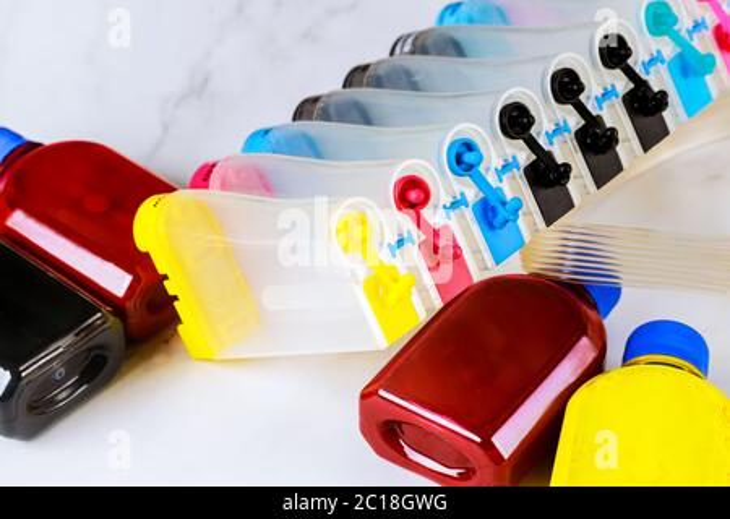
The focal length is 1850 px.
Query: What is the maximum extent of the blue bottle cap at (669, 344)?
Result: I'd say 2.6 centimeters.
